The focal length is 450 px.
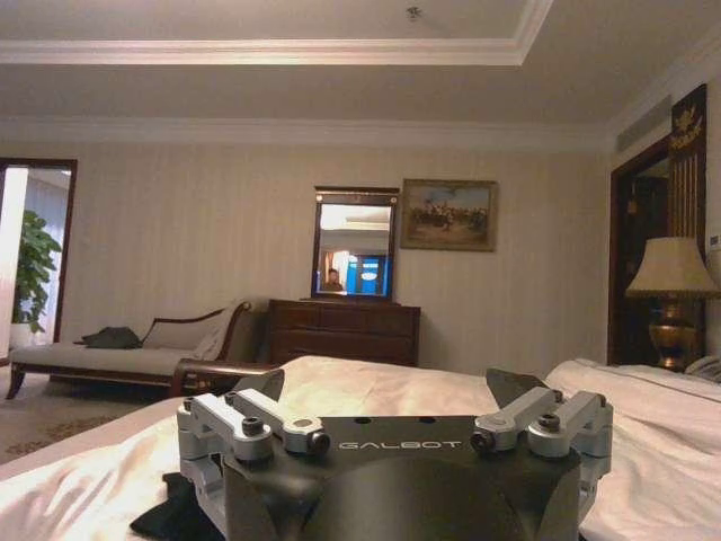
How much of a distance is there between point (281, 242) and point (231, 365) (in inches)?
78.25

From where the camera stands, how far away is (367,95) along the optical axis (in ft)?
10.626

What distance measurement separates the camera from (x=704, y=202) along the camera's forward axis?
2386 millimetres

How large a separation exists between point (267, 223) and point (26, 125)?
2.427 meters

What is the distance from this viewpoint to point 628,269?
3303 millimetres

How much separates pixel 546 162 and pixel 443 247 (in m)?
1.074

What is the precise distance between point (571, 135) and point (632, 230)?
2.922 feet

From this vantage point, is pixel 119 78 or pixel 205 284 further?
pixel 205 284

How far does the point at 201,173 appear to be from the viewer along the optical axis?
12.497 ft

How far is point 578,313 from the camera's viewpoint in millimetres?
3458

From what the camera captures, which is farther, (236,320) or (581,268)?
(581,268)

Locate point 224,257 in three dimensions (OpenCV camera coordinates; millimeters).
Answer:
(-1142, -154, 3736)

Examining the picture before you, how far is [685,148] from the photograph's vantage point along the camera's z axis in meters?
2.537

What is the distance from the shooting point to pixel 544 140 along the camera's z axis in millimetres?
3578

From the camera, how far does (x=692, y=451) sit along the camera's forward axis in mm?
898

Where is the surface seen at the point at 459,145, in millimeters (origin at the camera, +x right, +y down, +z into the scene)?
(800, -1061, 3636)

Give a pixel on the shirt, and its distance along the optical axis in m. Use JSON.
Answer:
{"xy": [170, 517], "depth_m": 0.450}

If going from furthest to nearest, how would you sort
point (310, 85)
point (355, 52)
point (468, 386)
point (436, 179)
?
1. point (436, 179)
2. point (310, 85)
3. point (355, 52)
4. point (468, 386)
